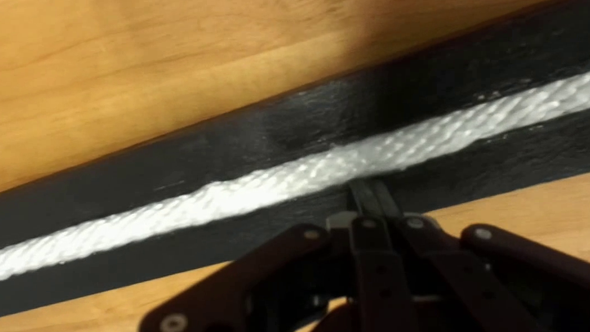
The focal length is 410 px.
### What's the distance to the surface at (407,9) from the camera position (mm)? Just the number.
194

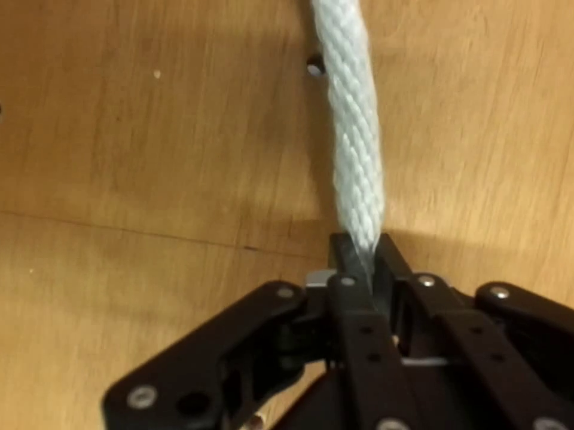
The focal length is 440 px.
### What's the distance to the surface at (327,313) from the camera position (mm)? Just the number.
120

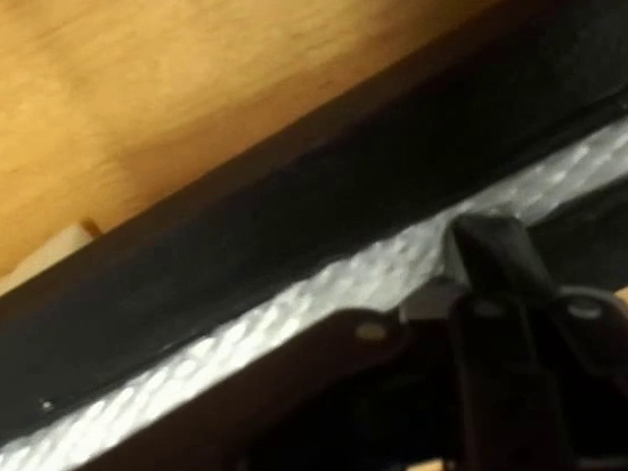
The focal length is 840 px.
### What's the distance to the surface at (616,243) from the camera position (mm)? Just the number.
171

